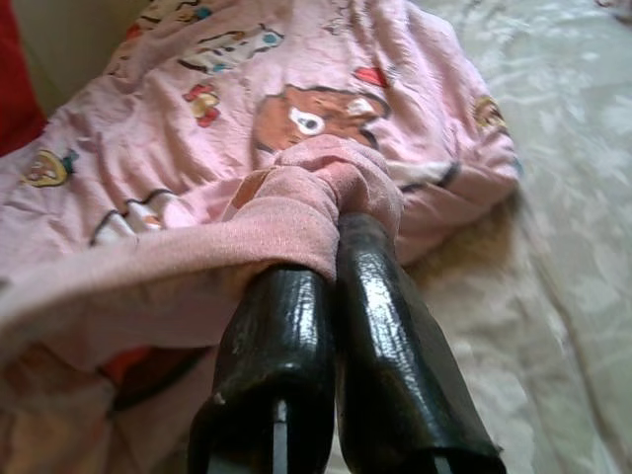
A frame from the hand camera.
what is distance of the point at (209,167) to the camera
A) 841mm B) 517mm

B)

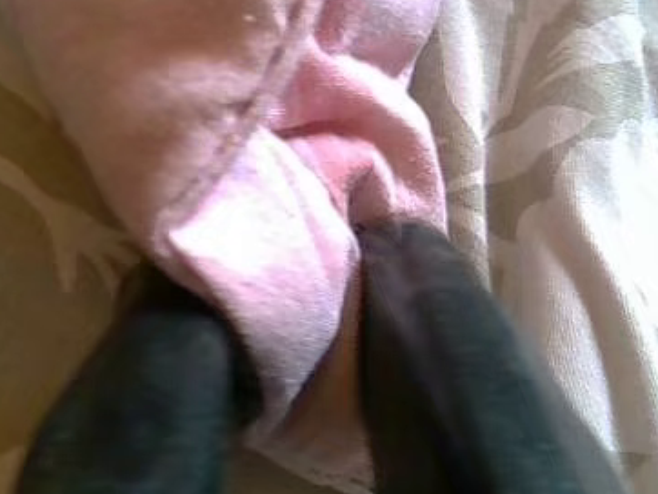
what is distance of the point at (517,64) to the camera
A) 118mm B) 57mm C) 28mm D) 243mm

A)

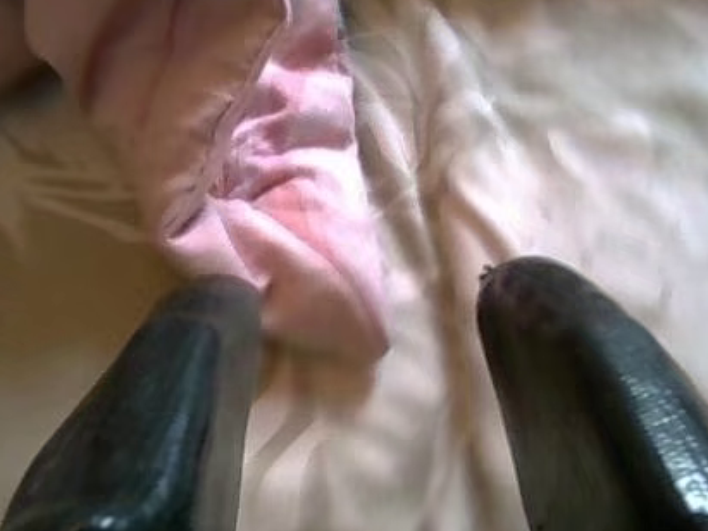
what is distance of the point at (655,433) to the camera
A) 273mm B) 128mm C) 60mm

C)

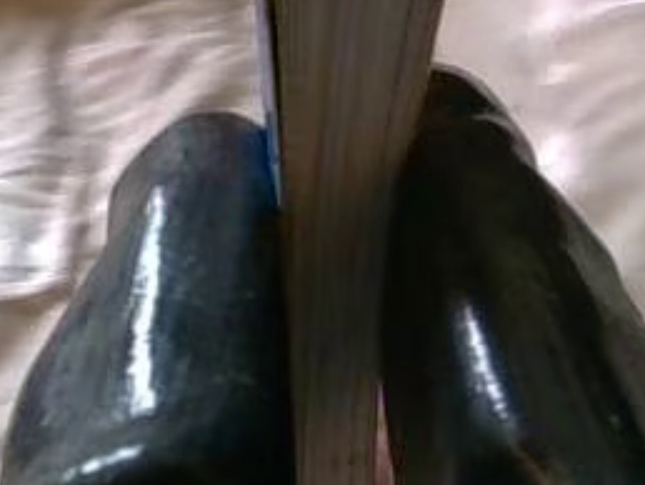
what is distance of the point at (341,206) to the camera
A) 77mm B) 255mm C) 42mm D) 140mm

A)

